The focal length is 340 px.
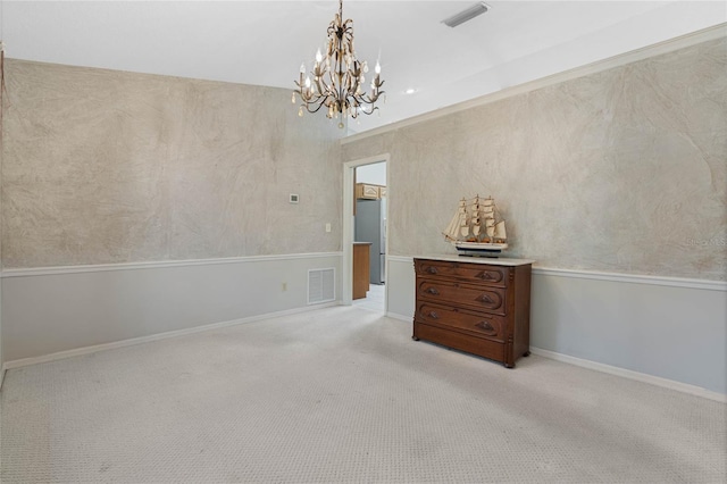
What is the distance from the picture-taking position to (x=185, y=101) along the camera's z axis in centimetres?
379

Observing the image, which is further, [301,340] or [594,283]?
[301,340]

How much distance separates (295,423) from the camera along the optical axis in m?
2.11

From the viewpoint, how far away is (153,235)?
11.9 ft

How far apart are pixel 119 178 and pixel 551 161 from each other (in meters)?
4.16

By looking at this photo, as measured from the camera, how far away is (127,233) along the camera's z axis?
3.48 metres

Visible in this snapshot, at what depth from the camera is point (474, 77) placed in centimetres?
437

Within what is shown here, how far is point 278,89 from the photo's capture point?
14.7 ft

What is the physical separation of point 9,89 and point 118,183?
1.03 meters

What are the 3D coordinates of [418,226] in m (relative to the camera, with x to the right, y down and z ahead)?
(0.69, -0.19, 4.31)

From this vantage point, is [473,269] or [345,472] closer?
[345,472]

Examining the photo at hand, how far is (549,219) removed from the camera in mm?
3197

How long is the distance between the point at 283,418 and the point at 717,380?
3.00 meters

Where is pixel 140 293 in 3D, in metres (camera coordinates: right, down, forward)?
(-2.32, 0.54, 3.57)

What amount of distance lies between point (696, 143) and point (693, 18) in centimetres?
137

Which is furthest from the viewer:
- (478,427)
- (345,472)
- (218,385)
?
(218,385)

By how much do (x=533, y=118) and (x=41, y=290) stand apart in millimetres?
4776

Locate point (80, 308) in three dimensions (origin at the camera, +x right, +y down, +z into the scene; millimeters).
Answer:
(-2679, 628, 3252)

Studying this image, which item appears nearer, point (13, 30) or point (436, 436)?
point (436, 436)

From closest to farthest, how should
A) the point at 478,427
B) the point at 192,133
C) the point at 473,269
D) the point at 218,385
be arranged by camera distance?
the point at 478,427 < the point at 218,385 < the point at 473,269 < the point at 192,133

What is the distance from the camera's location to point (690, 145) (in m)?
2.49

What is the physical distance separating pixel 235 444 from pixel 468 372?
6.14 feet

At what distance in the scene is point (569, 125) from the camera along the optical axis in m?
3.05
